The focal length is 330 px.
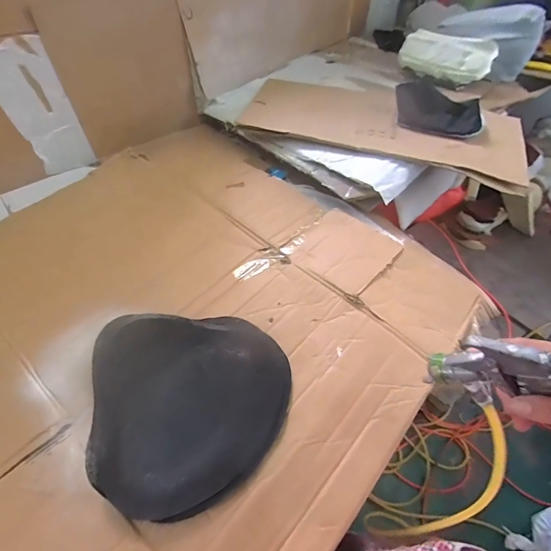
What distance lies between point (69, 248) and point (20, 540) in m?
0.581

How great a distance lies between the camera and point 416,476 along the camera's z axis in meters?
1.192

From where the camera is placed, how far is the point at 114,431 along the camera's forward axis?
0.571m

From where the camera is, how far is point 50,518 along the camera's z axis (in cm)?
51.1

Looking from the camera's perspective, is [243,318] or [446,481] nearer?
[243,318]

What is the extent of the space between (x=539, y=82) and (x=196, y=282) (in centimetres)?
153.7

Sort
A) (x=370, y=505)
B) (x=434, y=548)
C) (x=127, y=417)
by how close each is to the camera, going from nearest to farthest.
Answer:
(x=434, y=548), (x=127, y=417), (x=370, y=505)

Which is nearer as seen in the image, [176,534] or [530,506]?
[176,534]

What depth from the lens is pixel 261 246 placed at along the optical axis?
2.763 ft

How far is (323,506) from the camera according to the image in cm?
53.0

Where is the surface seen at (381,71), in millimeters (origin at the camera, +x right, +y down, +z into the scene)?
(380, -728, 1197)

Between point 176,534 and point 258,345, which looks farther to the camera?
point 258,345

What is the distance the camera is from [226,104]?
4.000ft

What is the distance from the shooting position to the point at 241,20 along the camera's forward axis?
44.81 inches

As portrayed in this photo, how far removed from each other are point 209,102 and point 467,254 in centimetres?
140.6

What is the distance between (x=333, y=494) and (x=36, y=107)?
3.997 feet

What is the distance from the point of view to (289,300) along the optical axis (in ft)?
2.461

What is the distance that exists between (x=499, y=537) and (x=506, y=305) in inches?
35.82

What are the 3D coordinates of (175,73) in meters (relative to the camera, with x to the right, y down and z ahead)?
(-0.343, -0.689, 1.141)

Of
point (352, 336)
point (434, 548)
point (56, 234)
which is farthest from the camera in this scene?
point (56, 234)

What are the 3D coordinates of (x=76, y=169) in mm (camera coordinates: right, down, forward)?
(-645, -342, 1085)

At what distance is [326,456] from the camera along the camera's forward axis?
0.573m

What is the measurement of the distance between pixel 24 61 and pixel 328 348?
1080mm
